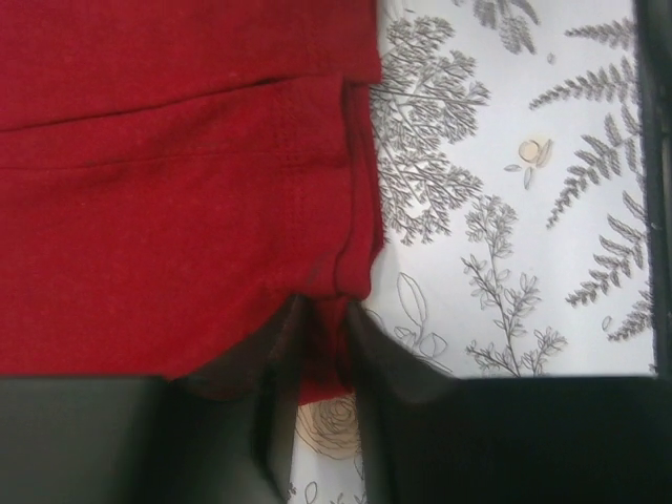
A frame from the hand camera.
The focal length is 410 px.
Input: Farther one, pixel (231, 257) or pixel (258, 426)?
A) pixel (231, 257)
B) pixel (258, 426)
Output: A) pixel (231, 257)
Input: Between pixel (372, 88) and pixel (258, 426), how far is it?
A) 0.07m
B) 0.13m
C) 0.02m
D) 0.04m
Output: B) 0.13m
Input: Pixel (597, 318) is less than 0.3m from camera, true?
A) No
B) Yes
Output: B) Yes
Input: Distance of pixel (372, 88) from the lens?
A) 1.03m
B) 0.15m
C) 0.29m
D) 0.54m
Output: B) 0.15m
